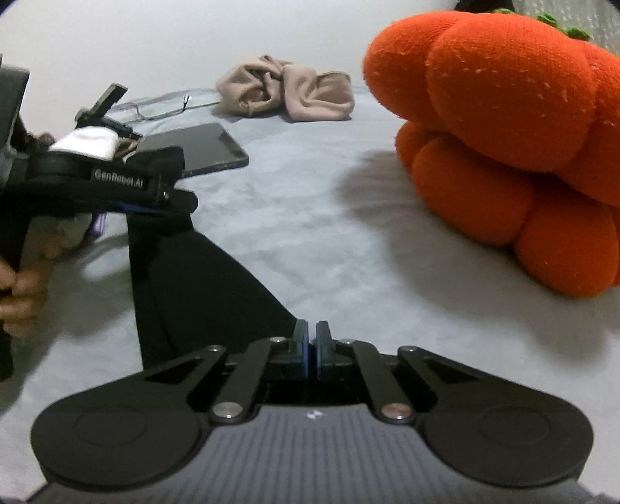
measured depth of point (228, 213)	25 cm
point (426, 76) camera range	16 cm
camera-to-point (167, 31) distance	91 cm
point (228, 213) → point (167, 31) length	137 cm
d(point (221, 323), point (411, 244))	17 cm
spatial distance point (161, 145) to point (284, 192)	27 cm
